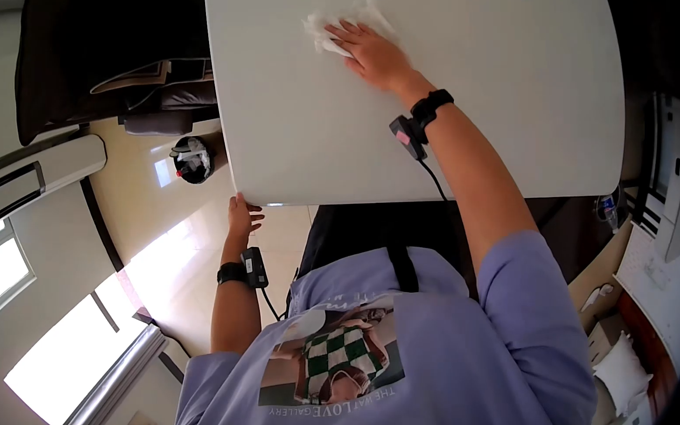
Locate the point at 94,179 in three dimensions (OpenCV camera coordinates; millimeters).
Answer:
(-2065, -260, 1554)

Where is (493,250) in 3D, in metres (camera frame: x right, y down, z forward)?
(0.146, 0.037, 0.223)

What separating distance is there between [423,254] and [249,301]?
0.297 metres

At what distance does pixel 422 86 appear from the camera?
341 mm

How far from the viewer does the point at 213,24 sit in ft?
1.308

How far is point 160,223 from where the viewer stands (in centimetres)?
207.8

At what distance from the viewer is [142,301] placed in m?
2.187

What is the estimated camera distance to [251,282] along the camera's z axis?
422mm

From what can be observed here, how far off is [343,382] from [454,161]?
262 mm

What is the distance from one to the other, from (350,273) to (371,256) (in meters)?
0.048

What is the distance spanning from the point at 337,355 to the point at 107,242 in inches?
105.42

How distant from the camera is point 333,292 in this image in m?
0.393

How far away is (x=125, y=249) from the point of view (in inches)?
74.40

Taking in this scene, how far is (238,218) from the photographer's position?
0.509 meters

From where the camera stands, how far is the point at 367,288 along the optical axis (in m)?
0.373

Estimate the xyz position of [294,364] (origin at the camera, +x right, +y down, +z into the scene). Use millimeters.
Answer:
(-39, 142, 219)
